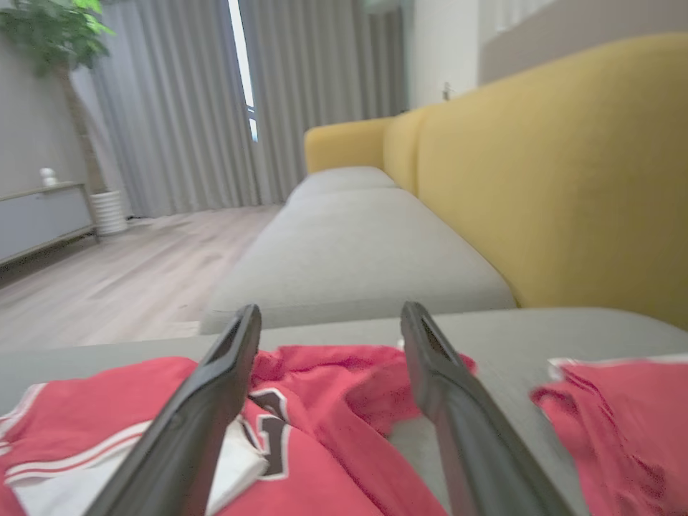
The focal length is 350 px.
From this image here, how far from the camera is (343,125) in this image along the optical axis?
2729 millimetres

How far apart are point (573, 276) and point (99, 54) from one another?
3453mm

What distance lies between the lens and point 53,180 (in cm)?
253.4

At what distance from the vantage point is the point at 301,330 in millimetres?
425

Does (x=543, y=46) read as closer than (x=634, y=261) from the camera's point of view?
No

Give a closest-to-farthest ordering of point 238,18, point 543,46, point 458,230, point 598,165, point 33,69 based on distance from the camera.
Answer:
point 598,165 → point 458,230 → point 543,46 → point 33,69 → point 238,18

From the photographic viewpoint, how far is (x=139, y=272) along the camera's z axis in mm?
1905

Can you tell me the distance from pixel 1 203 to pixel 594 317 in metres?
2.730

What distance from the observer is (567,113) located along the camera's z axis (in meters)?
0.515

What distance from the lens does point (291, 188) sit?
11.812 ft

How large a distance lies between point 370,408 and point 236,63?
12.109 feet

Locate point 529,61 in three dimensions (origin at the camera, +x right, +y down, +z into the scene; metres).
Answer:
(0.601, -0.636, 1.209)

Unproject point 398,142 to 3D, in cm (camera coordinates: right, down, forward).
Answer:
(28.0, -59.7, 191.8)

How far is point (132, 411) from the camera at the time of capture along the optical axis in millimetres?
265

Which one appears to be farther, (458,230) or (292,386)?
(458,230)

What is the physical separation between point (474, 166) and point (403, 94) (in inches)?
110.94

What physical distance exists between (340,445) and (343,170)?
2.413 m

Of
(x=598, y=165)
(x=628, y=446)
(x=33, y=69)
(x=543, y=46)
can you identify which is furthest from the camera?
(x=33, y=69)

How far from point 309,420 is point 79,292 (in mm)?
2004

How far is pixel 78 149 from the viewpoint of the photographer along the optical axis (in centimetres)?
299.6

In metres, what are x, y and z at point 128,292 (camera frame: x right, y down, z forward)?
(-1.048, 0.165, 1.658)

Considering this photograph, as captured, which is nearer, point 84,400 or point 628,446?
point 628,446

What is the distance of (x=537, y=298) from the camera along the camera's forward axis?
59.3 cm
